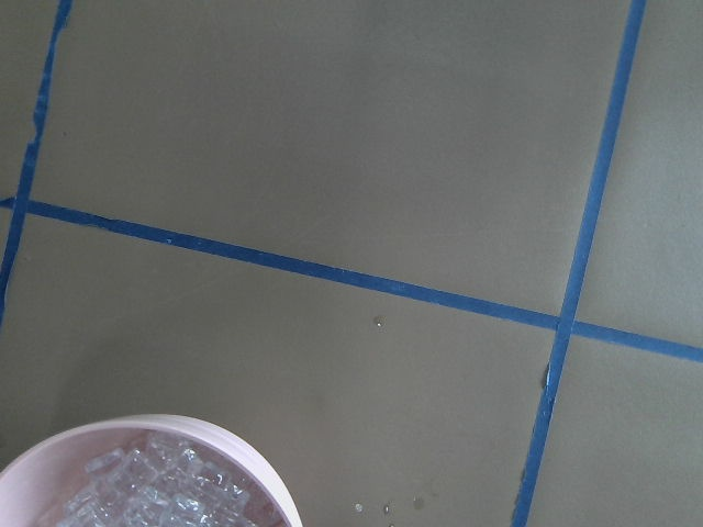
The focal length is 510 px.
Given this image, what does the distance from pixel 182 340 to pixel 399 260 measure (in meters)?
0.166

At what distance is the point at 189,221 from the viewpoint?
366 mm

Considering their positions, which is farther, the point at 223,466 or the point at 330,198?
the point at 330,198

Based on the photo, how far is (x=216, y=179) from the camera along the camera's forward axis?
1.199 feet

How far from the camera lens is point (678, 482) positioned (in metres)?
0.358

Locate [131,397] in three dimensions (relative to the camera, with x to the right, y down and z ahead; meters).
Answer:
(-0.161, 0.099, 0.369)

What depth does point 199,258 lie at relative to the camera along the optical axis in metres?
0.366

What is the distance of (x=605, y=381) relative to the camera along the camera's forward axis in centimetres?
35.9

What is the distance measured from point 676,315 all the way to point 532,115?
17.4 cm

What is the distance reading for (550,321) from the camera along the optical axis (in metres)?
0.359

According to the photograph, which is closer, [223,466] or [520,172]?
[223,466]

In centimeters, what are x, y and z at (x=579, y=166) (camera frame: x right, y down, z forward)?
(15.9, -6.7, 35.8)

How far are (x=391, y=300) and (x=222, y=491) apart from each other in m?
0.167

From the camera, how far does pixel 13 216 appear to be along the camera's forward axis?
0.370 m

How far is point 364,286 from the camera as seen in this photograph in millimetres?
363

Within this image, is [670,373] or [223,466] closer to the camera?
[223,466]

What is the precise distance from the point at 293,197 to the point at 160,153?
3.99 inches

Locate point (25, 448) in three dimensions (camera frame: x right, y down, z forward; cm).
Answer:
(-24.1, 13.7, 37.2)

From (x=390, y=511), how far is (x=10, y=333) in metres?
0.305

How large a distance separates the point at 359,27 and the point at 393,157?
9.5 centimetres

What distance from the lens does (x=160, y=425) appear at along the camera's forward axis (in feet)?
0.901
